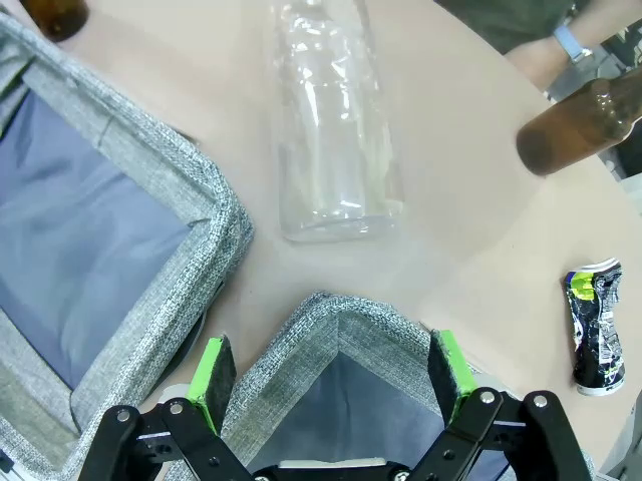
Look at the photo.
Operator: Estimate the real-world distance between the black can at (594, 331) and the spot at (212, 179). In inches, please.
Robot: Around 13.2 inches, point to point.
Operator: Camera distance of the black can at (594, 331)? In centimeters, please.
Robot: Depth: 26.1 centimeters.
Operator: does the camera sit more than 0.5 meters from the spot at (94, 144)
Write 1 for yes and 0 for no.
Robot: 0
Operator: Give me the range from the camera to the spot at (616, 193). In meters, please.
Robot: 0.326 meters, roughly.
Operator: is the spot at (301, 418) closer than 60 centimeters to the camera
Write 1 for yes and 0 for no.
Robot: 1
